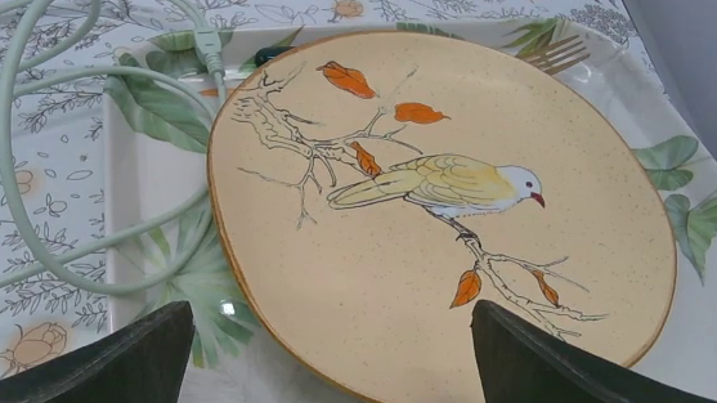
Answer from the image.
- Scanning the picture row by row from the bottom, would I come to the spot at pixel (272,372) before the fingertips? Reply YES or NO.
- YES.
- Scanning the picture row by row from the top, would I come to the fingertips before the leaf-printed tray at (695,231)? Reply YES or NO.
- NO.
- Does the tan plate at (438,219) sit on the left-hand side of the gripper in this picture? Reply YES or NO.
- NO
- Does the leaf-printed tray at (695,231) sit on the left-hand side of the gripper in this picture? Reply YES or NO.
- NO
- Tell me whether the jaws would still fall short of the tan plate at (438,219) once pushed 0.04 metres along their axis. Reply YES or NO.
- YES
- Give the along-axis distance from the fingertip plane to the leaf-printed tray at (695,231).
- Still 0.10 metres.
